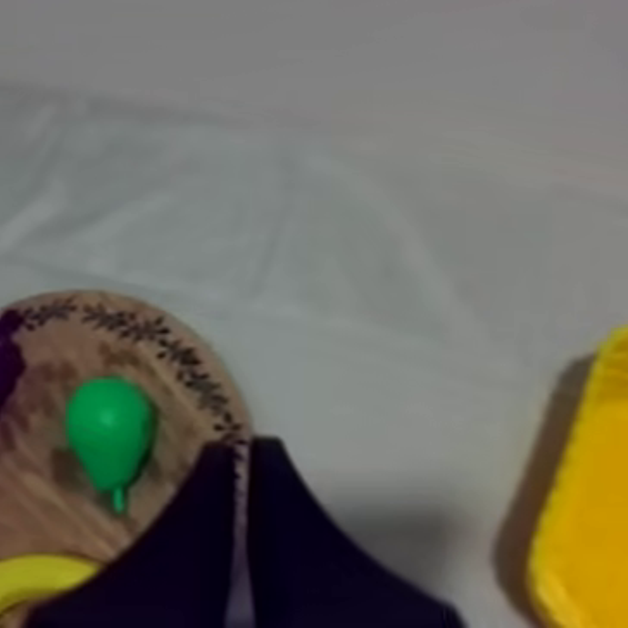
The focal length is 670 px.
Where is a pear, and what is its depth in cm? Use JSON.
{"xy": [113, 430], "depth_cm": 42.6}
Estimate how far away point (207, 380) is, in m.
0.48
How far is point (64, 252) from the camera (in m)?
0.56
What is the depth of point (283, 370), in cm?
49.1
